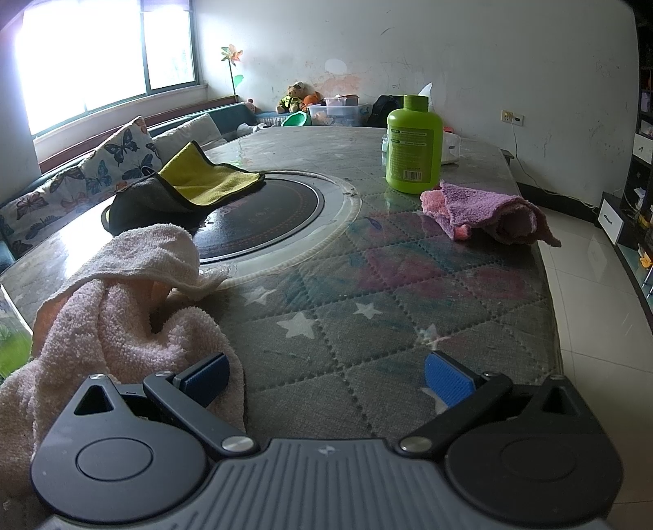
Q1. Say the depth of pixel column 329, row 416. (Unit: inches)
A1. 5in

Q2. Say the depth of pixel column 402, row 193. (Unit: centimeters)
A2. 35cm

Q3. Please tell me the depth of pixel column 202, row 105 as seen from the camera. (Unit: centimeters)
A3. 237cm

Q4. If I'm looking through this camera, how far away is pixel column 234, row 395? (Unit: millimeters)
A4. 137mm

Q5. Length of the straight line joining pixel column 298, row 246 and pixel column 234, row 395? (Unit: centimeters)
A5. 15cm

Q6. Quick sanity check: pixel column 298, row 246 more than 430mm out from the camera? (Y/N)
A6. N

